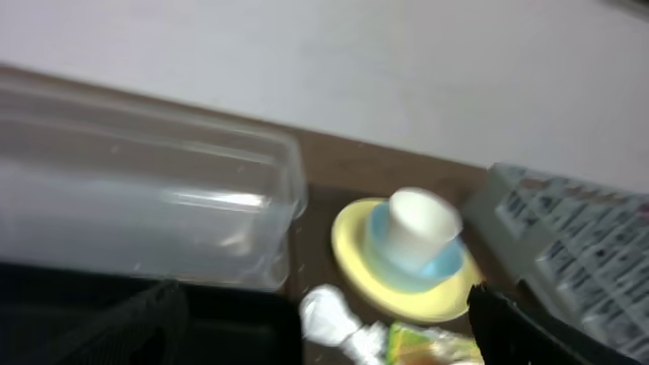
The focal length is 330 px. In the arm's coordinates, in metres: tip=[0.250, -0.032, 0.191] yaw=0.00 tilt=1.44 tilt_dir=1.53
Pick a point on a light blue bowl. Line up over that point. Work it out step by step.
Light blue bowl: pixel (411, 283)
Spot straight below the gripper: below the picture
Error right in the picture ≈ 0.148 m
Error up in the picture ≈ 0.172 m
Picture right, in the arm's axes = (cos(yaw), sin(yaw)) = (cos(0.00), sin(0.00)) = (1.000, 0.000)
Picture up, in the arm's axes = (-sin(yaw), cos(yaw)) = (0.000, 1.000)
Move = error right × picture right + error up × picture up = 0.148 × (1.000, 0.000) + 0.172 × (0.000, 1.000) = (0.148, 0.172) m
Target = tip + move = (0.250, -0.032) + (0.148, 0.172) = (0.398, 0.140) m
Length of the move = √(0.148² + 0.172²) = 0.227 m
Lined up to begin with (within 0.02 m)? 0.227 ≥ 0.02, so no
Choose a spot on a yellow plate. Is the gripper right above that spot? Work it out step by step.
Yellow plate: pixel (438, 304)
Spot straight below the gripper: below the picture
Error right in the picture ≈ 0.189 m
Error up in the picture ≈ 0.168 m
Picture right, in the arm's axes = (cos(yaw), sin(yaw)) = (cos(0.00), sin(0.00)) = (1.000, 0.000)
Picture up, in the arm's axes = (-sin(yaw), cos(yaw)) = (0.000, 1.000)
Move = error right × picture right + error up × picture up = 0.189 × (1.000, 0.000) + 0.168 × (0.000, 1.000) = (0.189, 0.168) m
Target = tip + move = (0.250, -0.032) + (0.189, 0.168) = (0.439, 0.136) m
Length of the move = √(0.189² + 0.168²) = 0.253 m
Lined up (within 0.02 m)? 0.253 ≥ 0.02, so no
